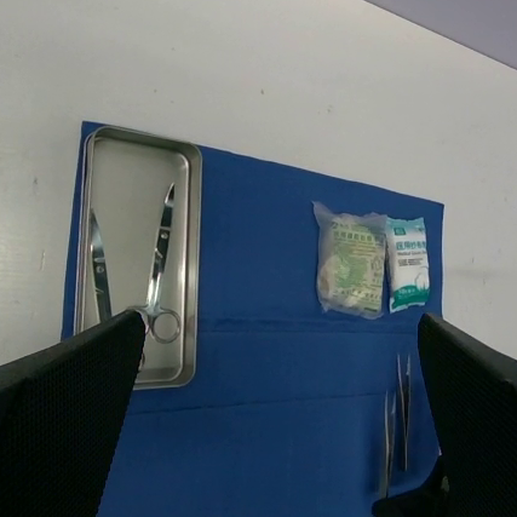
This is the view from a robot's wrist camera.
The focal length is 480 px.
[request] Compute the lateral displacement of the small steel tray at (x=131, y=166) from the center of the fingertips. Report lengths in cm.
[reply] About 13.6 cm to the left.
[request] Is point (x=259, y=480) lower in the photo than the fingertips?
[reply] Yes.
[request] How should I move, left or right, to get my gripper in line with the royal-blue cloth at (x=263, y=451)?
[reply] Should be left.
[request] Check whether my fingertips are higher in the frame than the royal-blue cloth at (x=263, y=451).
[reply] Yes.
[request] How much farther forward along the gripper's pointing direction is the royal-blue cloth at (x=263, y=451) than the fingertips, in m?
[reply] Roughly 0.066 m.
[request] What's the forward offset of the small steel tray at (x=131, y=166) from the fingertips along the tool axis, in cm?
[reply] Roughly 23.1 cm.
